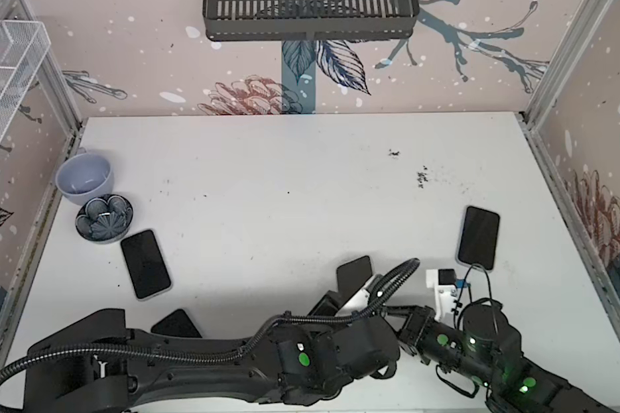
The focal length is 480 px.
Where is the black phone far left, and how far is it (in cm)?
(150, 275), 95.8 cm
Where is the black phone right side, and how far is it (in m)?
(478, 240), 0.988 m
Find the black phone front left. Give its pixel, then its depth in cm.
(177, 322), 89.4 cm
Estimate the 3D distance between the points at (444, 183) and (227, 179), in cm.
50.3
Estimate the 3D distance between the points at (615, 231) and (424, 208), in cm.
37.2
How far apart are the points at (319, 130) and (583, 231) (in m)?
0.643
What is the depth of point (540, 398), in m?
0.613
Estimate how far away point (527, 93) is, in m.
1.252
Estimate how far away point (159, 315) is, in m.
0.907
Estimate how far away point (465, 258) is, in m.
0.979
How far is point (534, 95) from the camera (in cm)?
123.9
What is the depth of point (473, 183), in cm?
111.6
